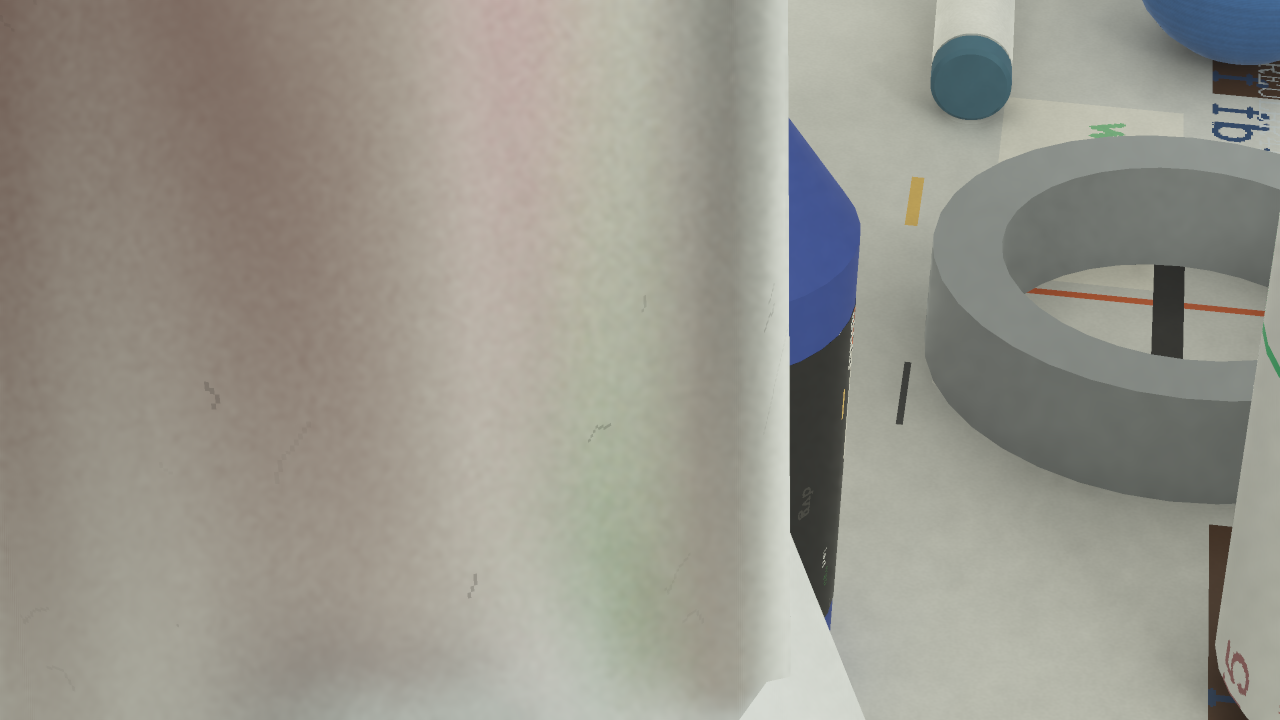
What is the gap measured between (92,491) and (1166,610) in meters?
0.39

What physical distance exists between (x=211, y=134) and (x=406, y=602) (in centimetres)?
4.7

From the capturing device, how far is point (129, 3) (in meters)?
0.27

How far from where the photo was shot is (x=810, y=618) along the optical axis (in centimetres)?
36.9

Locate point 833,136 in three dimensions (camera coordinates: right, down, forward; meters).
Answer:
(0.044, -0.051, 0.809)

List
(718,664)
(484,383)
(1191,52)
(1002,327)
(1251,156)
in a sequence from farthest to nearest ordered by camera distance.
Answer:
(1191,52), (1251,156), (1002,327), (718,664), (484,383)

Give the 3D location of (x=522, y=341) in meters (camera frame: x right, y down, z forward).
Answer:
(-0.009, -0.001, 0.286)

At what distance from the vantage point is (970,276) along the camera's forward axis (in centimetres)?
71.3

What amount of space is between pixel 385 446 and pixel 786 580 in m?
0.06

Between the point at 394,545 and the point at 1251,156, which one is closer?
the point at 394,545

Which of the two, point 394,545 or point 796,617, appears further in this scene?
point 796,617

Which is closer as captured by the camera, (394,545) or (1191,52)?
(394,545)

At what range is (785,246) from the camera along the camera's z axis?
317mm

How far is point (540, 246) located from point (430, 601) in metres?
0.03

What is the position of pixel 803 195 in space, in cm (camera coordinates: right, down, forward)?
(2.7, -2.7, 58.4)

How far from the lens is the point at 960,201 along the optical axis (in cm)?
73.8

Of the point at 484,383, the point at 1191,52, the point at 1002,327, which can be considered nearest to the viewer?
the point at 484,383

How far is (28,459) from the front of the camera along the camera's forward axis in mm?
298

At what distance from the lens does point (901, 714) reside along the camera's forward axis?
2.072ft

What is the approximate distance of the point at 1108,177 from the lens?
75.2cm

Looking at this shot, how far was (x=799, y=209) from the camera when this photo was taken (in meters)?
0.58

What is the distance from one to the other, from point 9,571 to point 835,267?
0.29 m

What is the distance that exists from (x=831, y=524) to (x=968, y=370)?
0.317 ft
